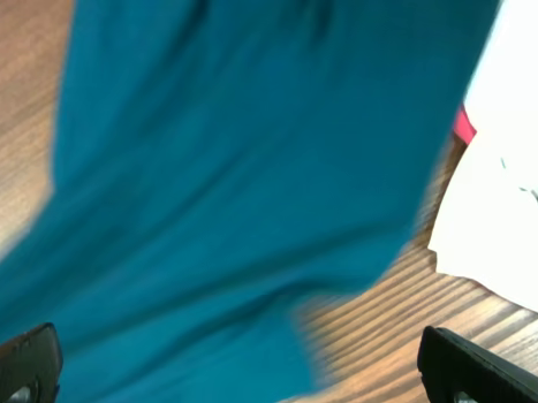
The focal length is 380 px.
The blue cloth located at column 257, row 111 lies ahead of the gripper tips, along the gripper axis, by 0.288 metres.
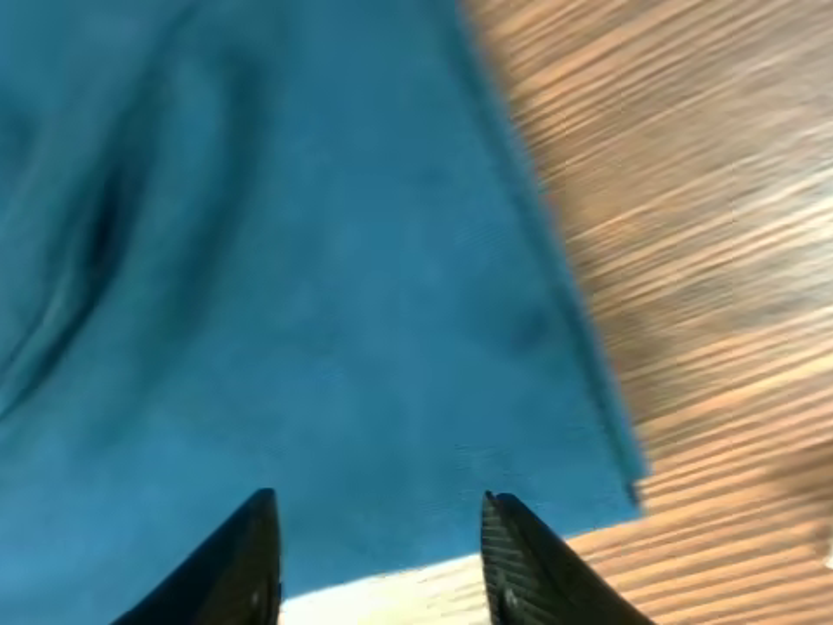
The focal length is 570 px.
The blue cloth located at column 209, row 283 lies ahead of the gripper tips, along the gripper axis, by 0.064 metres.
